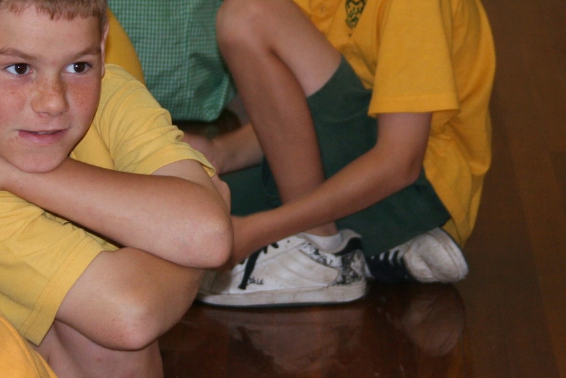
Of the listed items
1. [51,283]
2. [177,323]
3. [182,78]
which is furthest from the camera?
[182,78]

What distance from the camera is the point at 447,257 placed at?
8.39 feet

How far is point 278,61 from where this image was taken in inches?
98.3

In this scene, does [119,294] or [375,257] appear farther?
[375,257]

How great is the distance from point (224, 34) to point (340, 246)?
1.51 ft

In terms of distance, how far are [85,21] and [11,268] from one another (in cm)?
33

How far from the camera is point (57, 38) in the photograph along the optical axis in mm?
1706

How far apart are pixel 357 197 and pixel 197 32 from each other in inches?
32.9

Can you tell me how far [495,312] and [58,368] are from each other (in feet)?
3.23

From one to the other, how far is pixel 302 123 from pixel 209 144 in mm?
335

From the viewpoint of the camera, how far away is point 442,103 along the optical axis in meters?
2.37

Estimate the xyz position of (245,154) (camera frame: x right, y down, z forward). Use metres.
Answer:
(-0.08, -0.07, 2.81)

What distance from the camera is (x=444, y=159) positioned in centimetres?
256

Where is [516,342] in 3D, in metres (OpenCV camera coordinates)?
(0.43, 0.28, 2.43)

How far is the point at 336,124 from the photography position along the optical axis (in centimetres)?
254

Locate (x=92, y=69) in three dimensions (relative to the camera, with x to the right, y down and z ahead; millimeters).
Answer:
(-251, -158, 1768)

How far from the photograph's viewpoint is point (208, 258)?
1.75 meters

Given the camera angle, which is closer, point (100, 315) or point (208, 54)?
point (100, 315)

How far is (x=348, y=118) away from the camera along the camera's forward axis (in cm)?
253

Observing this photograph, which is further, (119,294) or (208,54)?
(208,54)

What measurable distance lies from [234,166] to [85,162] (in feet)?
3.17

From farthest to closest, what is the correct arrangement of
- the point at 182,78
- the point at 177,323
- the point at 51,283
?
the point at 182,78 → the point at 177,323 → the point at 51,283

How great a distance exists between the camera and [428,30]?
241cm
